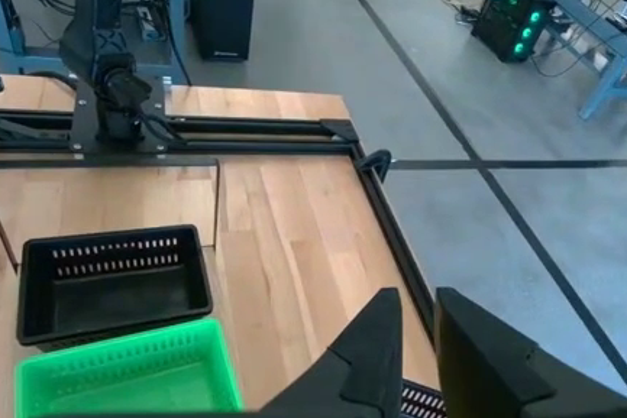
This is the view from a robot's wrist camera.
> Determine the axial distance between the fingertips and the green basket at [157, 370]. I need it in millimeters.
272 mm.
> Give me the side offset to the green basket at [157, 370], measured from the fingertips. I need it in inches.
Left by 8.7 in.
